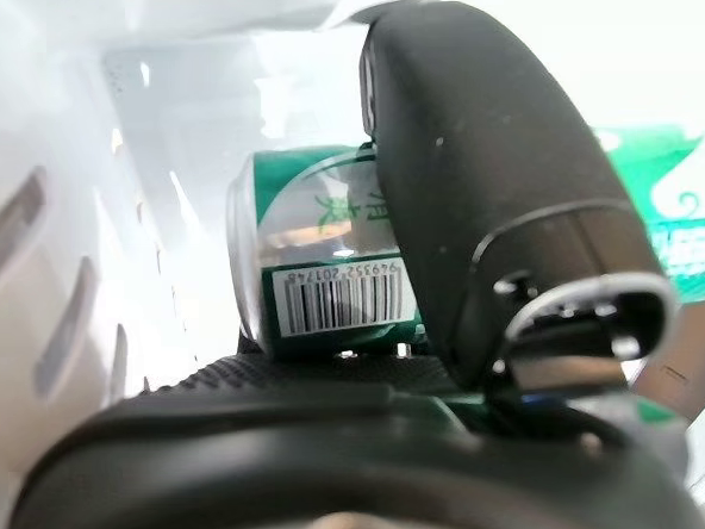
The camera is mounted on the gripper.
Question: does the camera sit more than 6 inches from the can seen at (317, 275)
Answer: No

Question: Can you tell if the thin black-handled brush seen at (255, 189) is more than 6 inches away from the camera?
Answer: I can't see the thin black-handled brush here.

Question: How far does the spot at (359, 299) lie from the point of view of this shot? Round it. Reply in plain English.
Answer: Close to 3 inches.

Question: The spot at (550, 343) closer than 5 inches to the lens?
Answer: Yes

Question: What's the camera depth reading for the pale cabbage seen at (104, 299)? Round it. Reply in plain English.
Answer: There isn't a pale cabbage in this view.

